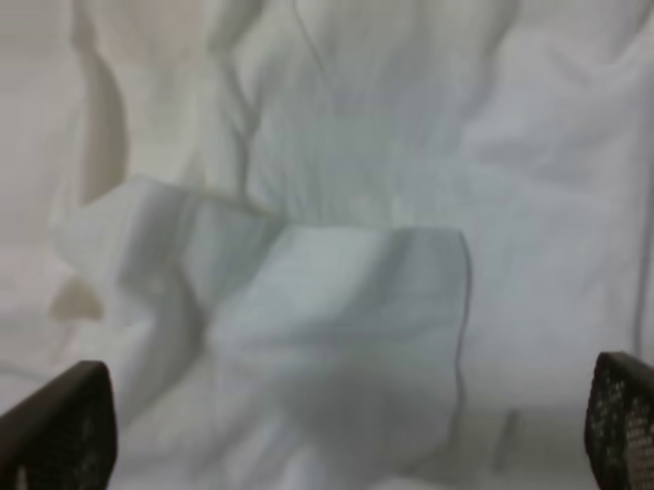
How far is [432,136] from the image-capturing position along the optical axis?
0.220m

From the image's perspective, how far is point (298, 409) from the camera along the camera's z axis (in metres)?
0.215

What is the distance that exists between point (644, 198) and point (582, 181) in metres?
0.022

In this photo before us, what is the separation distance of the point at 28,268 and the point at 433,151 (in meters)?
0.154

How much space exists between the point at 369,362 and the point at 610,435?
0.114m

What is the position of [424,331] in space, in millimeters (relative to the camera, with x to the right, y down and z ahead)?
(35, 29, 218)

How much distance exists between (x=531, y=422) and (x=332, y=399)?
0.248 ft

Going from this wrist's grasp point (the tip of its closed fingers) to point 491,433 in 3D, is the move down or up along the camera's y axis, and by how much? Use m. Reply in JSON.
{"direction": "down", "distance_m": 0.038}

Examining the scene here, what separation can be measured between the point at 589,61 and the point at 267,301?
0.136 meters

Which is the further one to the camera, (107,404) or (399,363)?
(399,363)

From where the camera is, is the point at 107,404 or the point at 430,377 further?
the point at 430,377

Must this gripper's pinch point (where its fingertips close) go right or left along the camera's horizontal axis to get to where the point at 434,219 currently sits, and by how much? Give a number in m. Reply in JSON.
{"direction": "right", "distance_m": 0.035}

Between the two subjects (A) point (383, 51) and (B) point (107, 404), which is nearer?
(B) point (107, 404)

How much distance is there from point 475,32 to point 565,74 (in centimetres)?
3.4

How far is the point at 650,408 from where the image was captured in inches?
3.86

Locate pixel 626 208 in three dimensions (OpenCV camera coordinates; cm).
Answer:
(10.6, -1.4, 21.9)

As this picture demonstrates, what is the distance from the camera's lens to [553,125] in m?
0.217

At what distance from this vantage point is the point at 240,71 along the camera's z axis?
8.56 inches

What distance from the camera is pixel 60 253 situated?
223 millimetres

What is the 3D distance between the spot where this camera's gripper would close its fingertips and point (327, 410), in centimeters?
10.1

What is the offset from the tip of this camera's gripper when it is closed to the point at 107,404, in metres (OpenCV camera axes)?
(-0.046, -0.001, -0.002)

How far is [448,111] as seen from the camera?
219 millimetres

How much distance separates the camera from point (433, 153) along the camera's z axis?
0.221m

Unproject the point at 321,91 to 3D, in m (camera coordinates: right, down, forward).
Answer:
(-0.001, -0.056, 0.219)

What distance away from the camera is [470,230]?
0.222 m
